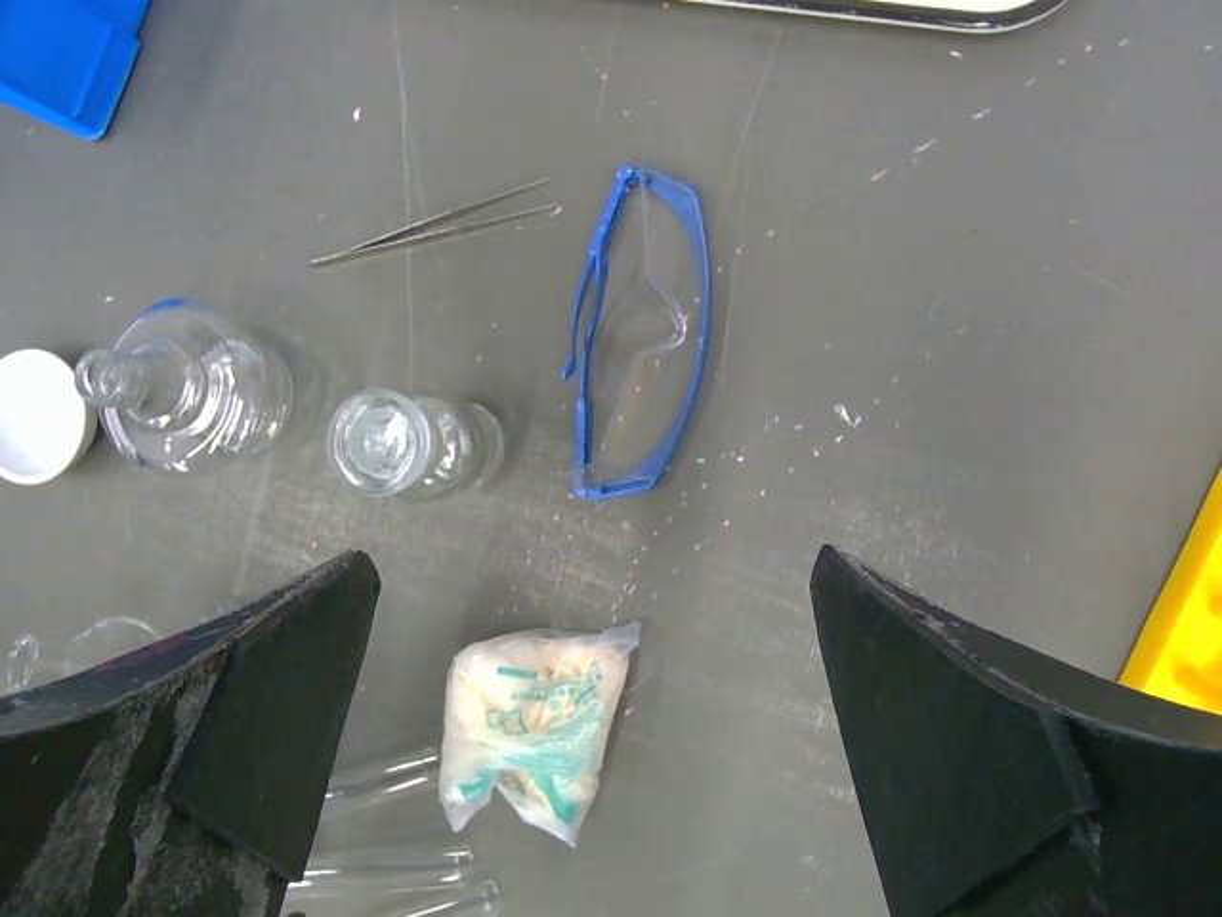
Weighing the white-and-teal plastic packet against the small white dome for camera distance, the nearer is the white-and-teal plastic packet.
